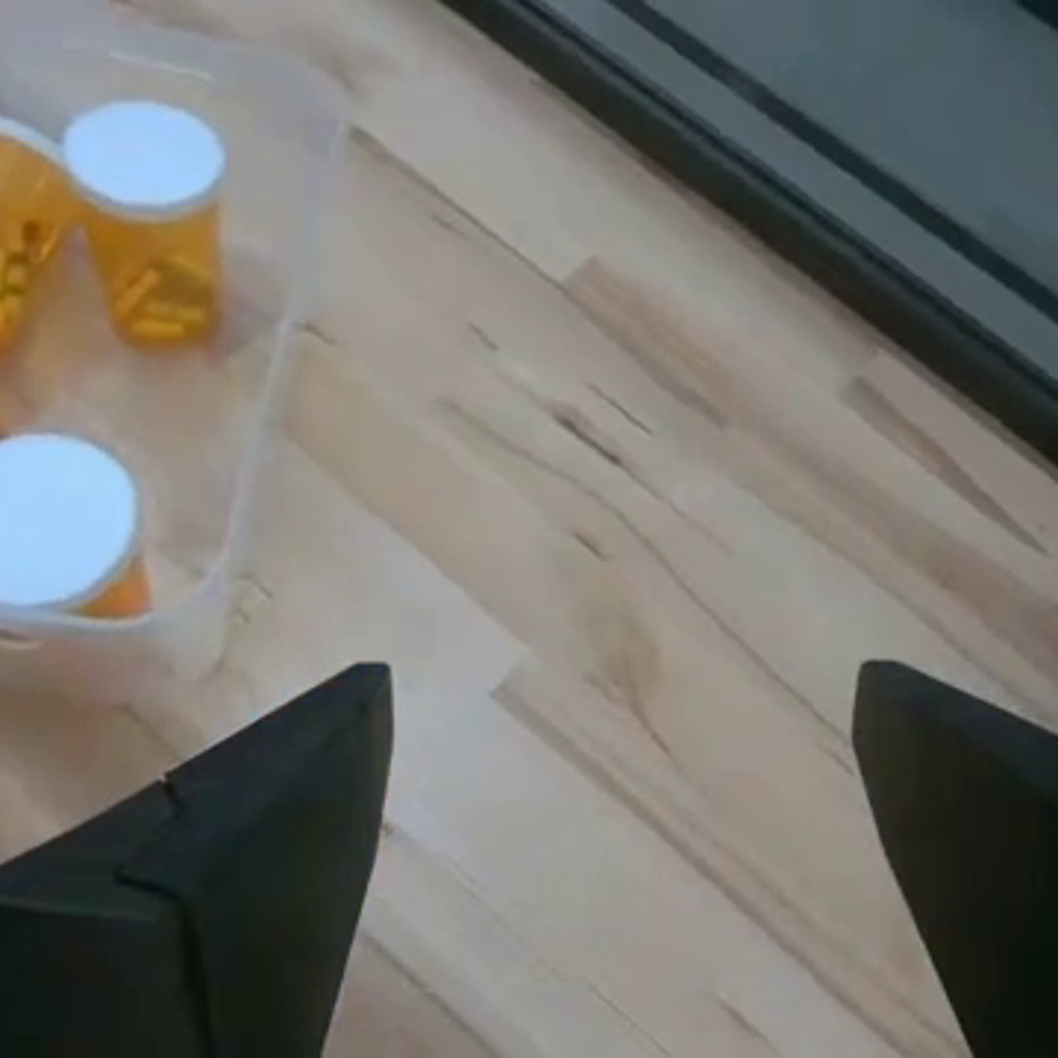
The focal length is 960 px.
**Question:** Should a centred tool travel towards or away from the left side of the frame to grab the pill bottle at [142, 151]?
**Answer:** towards

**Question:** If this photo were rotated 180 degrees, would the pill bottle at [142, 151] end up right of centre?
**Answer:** yes

